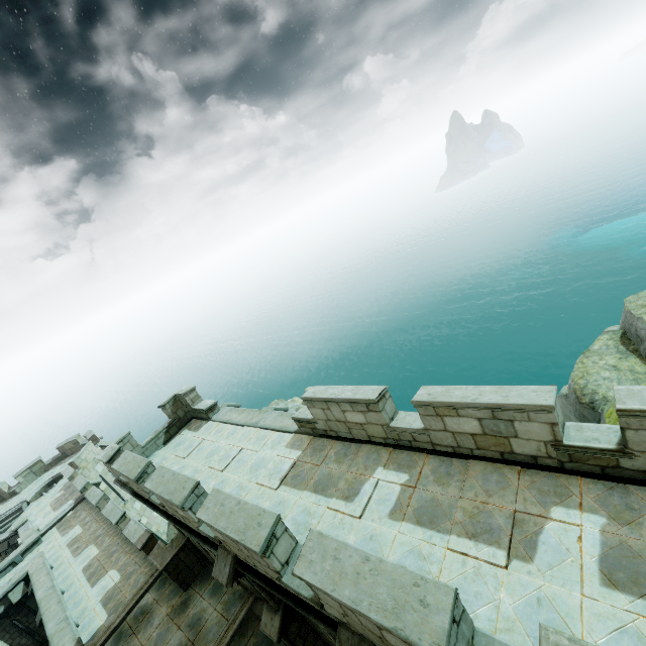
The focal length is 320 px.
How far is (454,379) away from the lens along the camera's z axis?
54.5 m

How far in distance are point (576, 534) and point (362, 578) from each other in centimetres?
316

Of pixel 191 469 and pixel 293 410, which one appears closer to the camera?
pixel 191 469

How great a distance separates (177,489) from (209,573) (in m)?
7.61

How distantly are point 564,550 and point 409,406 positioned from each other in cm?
4988

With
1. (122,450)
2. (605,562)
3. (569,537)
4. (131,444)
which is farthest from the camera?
(131,444)

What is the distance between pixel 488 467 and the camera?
19.8 ft

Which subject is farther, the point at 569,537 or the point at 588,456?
the point at 588,456

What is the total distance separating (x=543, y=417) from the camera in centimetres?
507

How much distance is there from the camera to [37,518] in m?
23.3

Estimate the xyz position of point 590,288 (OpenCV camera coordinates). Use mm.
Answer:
(44440, -5775, 53562)

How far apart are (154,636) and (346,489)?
10632mm

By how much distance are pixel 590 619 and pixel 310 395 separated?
6096 mm

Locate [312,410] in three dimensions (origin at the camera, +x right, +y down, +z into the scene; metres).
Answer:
(-0.28, 2.35, 8.68)

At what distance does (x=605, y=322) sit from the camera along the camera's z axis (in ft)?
150

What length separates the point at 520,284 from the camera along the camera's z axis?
63.6 metres

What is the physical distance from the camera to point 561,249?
6650 cm

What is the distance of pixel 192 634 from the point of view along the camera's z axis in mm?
10773

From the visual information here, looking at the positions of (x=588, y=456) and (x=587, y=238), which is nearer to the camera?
(x=588, y=456)

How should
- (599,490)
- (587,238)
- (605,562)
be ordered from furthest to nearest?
(587,238) → (599,490) → (605,562)

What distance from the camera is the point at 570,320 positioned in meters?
51.7

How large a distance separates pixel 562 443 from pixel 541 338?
60.0 meters

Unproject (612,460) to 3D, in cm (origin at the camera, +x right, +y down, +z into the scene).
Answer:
(433, 206, 483)
